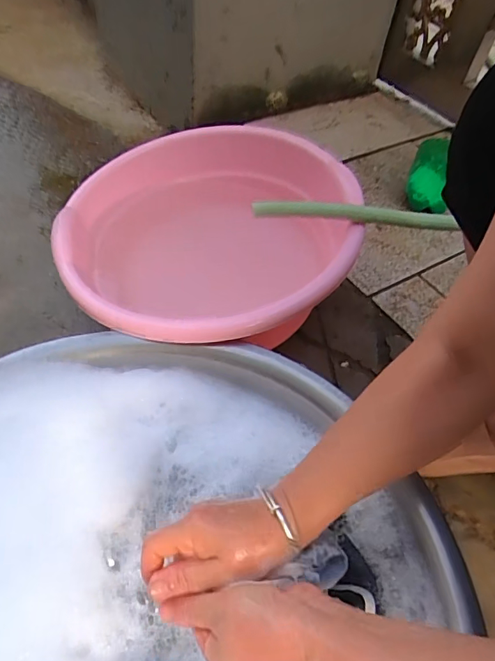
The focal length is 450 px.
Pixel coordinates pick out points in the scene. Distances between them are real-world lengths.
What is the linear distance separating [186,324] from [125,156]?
373 millimetres

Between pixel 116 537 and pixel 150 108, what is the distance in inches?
41.05

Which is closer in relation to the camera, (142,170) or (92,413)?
(92,413)

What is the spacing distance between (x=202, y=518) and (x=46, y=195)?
87.3 cm

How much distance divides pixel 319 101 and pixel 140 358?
86.9cm

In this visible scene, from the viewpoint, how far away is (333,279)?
515 millimetres

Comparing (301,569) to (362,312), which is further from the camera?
(362,312)

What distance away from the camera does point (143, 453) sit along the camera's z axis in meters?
0.45

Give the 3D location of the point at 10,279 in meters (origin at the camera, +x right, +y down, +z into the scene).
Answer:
(-0.419, -0.089, 0.789)

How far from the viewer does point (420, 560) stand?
0.38 m

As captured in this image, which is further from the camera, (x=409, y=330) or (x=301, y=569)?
(x=409, y=330)

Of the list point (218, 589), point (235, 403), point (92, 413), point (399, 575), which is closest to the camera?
point (218, 589)

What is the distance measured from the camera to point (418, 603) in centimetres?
35.3

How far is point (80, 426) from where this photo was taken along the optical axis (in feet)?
1.43

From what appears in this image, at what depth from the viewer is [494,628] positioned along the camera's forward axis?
0.46 m

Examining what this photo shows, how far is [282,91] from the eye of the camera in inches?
40.27

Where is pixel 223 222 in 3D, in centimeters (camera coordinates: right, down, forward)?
(-4.2, -18.9, 80.2)

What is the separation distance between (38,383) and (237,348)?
207 millimetres

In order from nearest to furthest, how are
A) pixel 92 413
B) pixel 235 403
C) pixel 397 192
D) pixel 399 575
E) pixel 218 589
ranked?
pixel 218 589
pixel 399 575
pixel 92 413
pixel 235 403
pixel 397 192

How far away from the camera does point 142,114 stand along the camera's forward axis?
3.882 ft

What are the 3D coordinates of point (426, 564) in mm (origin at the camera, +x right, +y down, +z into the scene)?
(151, 198, 377)

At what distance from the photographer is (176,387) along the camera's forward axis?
490 mm

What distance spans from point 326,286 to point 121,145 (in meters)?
0.88
